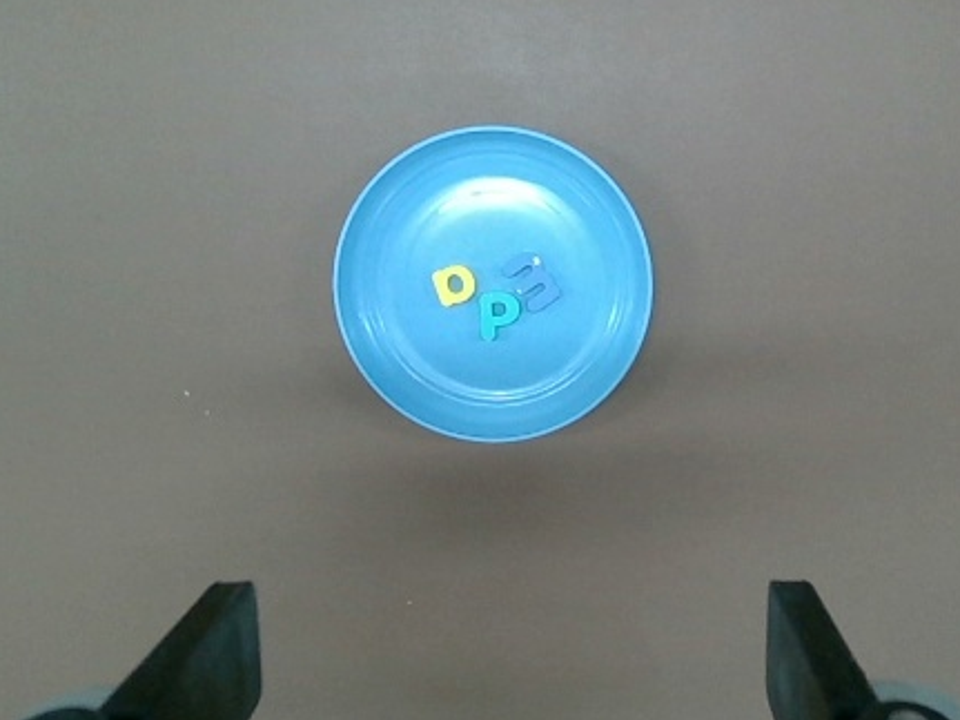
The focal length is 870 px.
Aiming the tool tip at the blue plate located at (491, 253) without moving forward requires 4.1 centimeters left and 4.2 centimeters up.
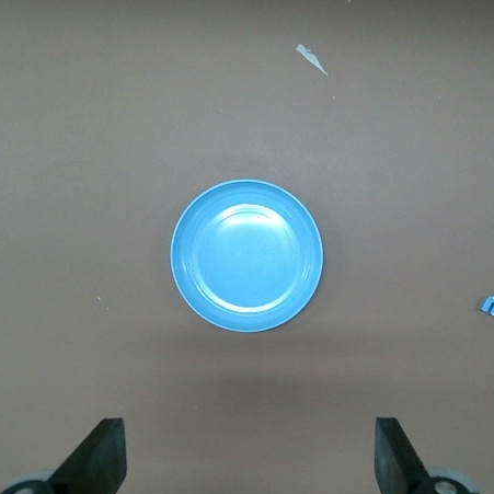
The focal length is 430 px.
Aiming the tool tip at the blue plate located at (247, 251) without moving forward requires 3.2 centimeters left and 4.8 centimeters up.
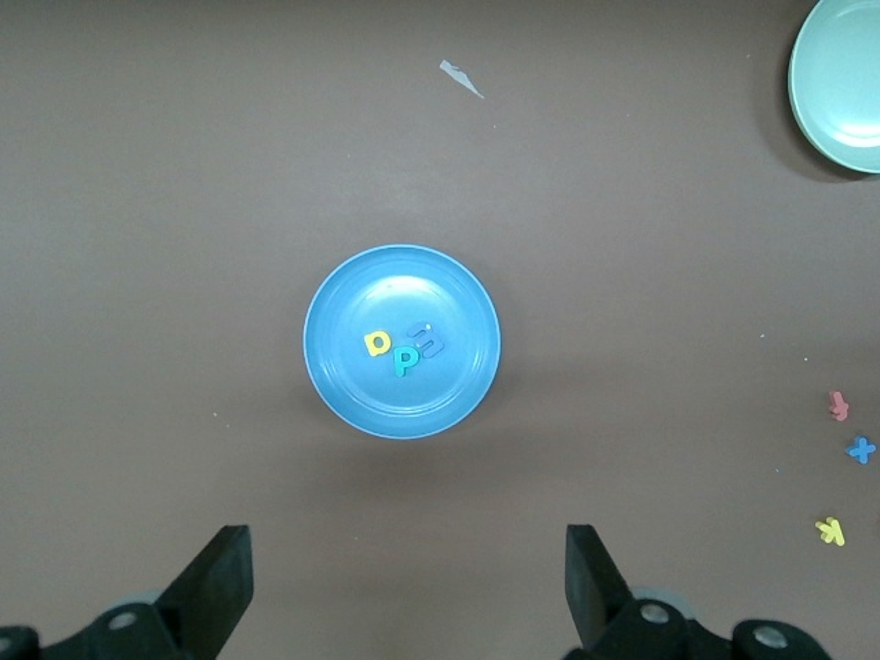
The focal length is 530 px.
Aiming the tool tip at the blue plate located at (402, 336) without moving forward requires 3.4 centimeters left and 2.8 centimeters up.
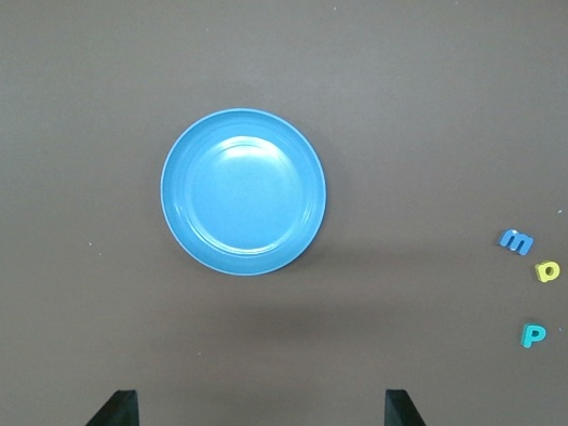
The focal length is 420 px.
Aiming the tool tip at the blue plate located at (244, 194) without moving forward requires 4.5 centimeters left and 8.9 centimeters up.
